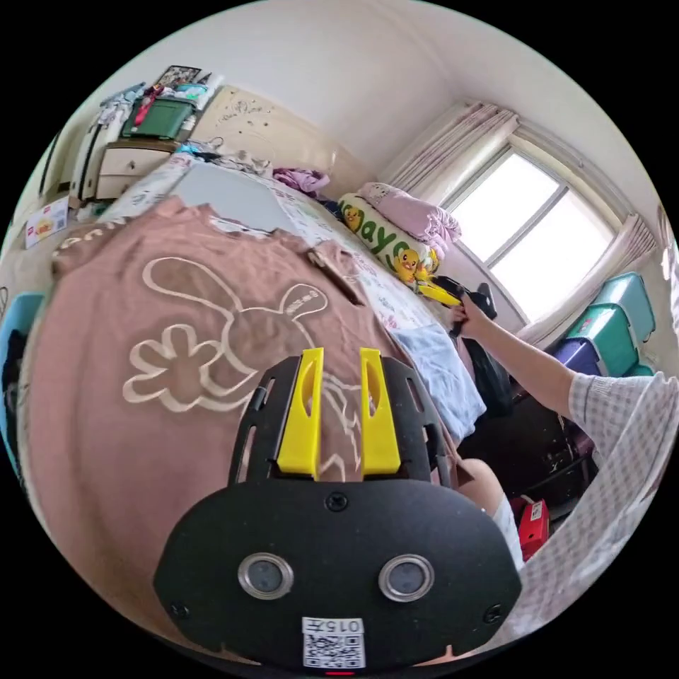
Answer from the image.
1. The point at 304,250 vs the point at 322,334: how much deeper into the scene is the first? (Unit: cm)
13.8
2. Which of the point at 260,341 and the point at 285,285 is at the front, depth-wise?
point at 260,341
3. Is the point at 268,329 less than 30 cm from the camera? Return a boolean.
true
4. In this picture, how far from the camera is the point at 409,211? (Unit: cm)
94.3
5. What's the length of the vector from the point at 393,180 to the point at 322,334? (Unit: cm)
197.0
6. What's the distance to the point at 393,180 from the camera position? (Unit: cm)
142.3
